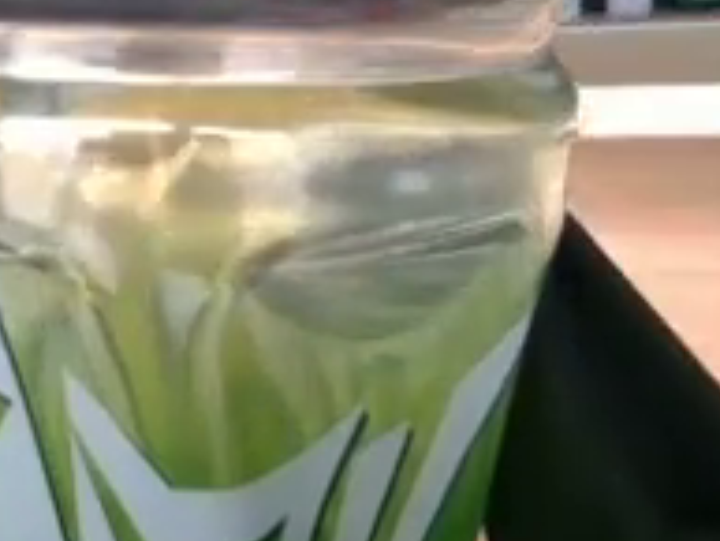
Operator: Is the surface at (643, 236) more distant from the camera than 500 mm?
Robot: yes
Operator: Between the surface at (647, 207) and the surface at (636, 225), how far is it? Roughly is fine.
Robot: 10 mm
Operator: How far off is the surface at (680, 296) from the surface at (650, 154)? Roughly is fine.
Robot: 69 mm
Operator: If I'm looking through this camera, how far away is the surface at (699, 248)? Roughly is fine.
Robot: 593 mm
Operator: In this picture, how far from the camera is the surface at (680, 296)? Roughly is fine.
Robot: 603 mm
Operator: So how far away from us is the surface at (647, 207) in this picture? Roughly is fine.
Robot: 589 mm
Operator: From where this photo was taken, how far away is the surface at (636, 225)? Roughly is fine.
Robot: 593 mm
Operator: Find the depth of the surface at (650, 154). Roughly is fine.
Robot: 578 mm
